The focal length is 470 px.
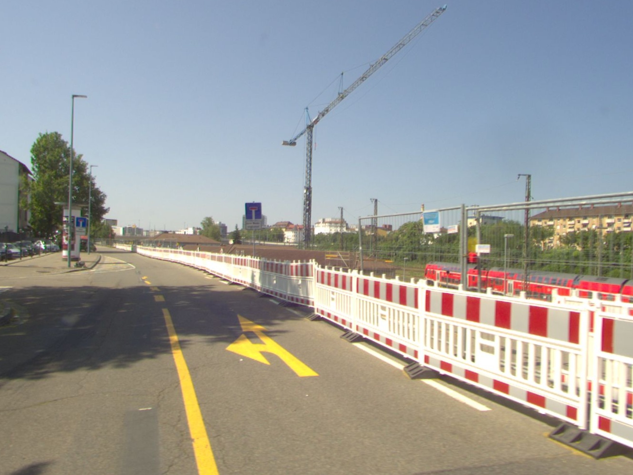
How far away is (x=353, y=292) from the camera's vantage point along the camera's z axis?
797cm

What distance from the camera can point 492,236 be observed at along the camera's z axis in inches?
217

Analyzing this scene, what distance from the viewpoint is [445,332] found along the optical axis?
335 inches

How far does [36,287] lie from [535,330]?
16008mm

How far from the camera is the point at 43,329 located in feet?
27.7

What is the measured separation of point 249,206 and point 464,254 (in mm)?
11924

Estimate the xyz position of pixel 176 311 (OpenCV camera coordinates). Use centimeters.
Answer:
(-319, 163, 1060)

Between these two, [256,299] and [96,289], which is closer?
[256,299]

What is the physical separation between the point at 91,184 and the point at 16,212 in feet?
35.8

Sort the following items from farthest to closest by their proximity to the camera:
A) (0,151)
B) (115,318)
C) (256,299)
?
1. (0,151)
2. (256,299)
3. (115,318)

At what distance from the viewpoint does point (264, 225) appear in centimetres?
1718

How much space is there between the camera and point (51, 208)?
6823cm

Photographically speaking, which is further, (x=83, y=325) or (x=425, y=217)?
(x=83, y=325)

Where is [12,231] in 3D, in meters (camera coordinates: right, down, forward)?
(-40.88, -0.76, 62.36)

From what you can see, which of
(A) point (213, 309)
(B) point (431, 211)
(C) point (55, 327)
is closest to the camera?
(B) point (431, 211)

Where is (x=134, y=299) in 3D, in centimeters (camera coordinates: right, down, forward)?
(-495, 163, 1267)

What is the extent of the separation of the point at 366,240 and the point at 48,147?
245 ft

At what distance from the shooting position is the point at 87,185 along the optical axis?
70.2m

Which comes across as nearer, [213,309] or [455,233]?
[455,233]

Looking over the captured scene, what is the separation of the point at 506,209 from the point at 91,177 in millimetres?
77109

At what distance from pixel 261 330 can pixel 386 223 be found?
2.90 metres

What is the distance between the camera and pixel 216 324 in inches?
351

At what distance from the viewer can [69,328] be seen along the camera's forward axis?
27.5ft
